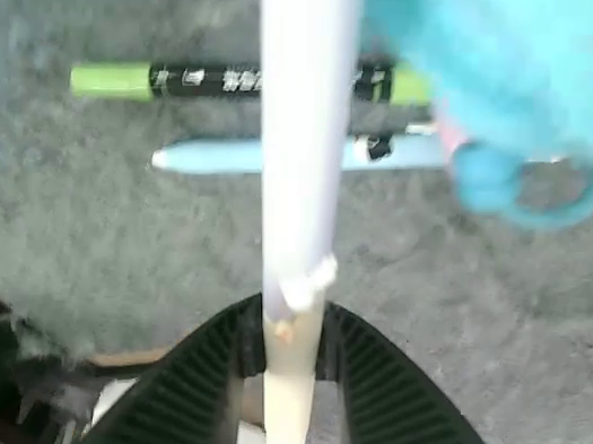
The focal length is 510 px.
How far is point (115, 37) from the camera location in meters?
0.165

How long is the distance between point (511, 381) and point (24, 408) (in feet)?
0.807

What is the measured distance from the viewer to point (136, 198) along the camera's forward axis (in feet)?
0.652

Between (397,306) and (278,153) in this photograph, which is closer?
(278,153)

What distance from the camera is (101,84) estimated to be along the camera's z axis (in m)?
0.170

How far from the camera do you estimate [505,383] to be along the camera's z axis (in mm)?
236

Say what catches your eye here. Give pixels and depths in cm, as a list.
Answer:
- white pen (299, 132): 8.7 cm
- blue pen (215, 157): 18.3 cm
- green marker (238, 79): 16.7 cm

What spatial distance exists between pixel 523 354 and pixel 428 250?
73 millimetres

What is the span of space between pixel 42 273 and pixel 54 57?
98 millimetres

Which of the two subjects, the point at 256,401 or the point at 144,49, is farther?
the point at 256,401

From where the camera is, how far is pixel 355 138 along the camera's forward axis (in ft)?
0.578

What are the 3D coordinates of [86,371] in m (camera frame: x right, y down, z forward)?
(-0.103, 0.073, 0.256)

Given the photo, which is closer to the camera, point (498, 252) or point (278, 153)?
point (278, 153)

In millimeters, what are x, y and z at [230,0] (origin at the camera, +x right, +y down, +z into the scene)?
(-20, -67, 156)

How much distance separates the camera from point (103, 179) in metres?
0.195

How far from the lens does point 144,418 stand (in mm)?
89

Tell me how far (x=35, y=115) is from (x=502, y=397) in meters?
0.231

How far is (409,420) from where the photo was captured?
90 mm
